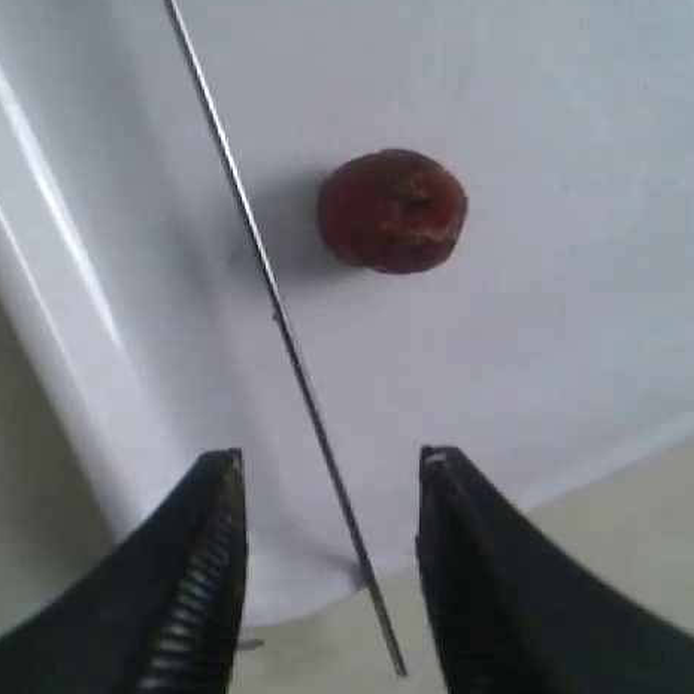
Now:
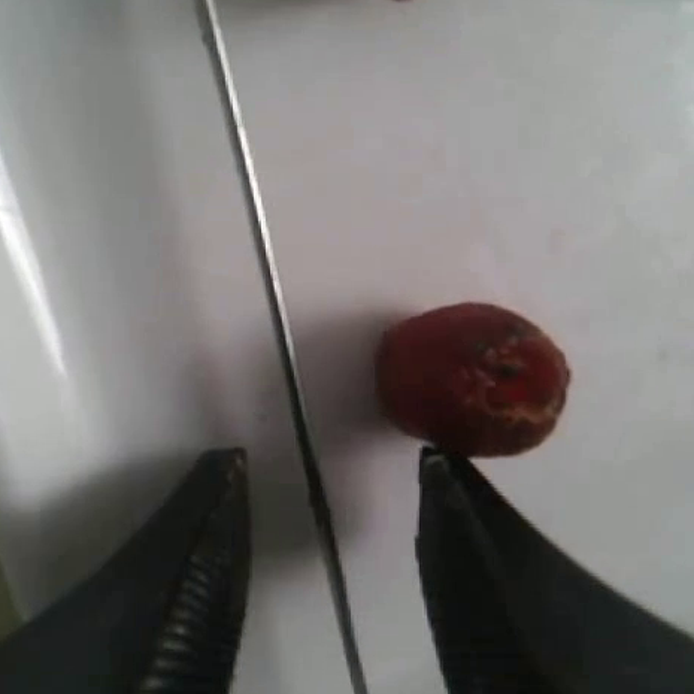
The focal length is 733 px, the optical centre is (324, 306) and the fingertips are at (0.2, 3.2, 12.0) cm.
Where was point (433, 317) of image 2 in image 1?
[357, 163]
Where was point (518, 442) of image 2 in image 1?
[426, 258]
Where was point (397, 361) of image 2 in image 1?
[332, 204]
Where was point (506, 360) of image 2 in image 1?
[414, 192]
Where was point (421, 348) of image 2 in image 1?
[348, 190]
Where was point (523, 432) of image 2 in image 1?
[428, 249]
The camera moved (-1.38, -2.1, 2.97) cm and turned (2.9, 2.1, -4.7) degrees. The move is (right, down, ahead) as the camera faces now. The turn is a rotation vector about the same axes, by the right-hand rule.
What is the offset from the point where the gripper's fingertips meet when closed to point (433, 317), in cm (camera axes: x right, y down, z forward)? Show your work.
Same point in image 1: (357, 163)
Lens distortion: small
Without the rotation = (357, 163) rotated by (-2.9, -2.1, 4.7) degrees = (340, 203)
Shift in y = 203 - 317 = -114 px
Pixels from centre = 203 - 306 = -103 px
Depth = (focal length × move down - pixels from centre × move ahead) / shift = (733 × (-2.1) - (-103) × 2.97) / (-114) = (-1539.3 - (-305.91)) / (-114) = -1233.39 / (-114) = 10.8 cm
Right of the camera = (x - centre x) × depth / focal length = (433 - 324) × 10.8 / 733 = 1.6 cm
Down from the camera = (y - centre y) × depth / focal length = (317 - 306) × 10.8 / 733 = 0.2 cm
From the fingertips = (right, down, depth) - fingertips = (1.6, 0.2, 10.8) - (0.2, 3.2, 12.0) = (1.4, -3.0, -1.2) cm
Is that point where the fingertips would close? no
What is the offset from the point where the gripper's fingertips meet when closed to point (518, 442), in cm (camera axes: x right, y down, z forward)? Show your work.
Same point in image 1: (426, 258)
Lens distortion: small
Without the rotation = (426, 258) rotated by (-2.9, -2.1, 4.7) degrees = (401, 303)
Shift in y = 303 - 442 = -139 px
Pixels from centre = 303 - 306 = -3 px
Depth = (focal length × move down - pixels from centre × move ahead) / shift = (733 × (-2.1) - (-3) × 2.97) / (-139) = (-1539.3 - (-8.91)) / (-139) = -1530.39 / (-139) = 11.0 cm
Right of the camera = (x - centre x) × depth / focal length = (518 - 324) × 11.0 / 733 = 2.9 cm
Down from the camera = (y - centre y) × depth / focal length = (442 - 306) × 11.0 / 733 = 2.0 cm
From the fingertips = (right, down, depth) - fingertips = (2.9, 2.0, 11.0) - (0.2, 3.2, 12.0) = (2.7, -1.2, -1.0) cm
Is that point where the fingertips would close? maybe
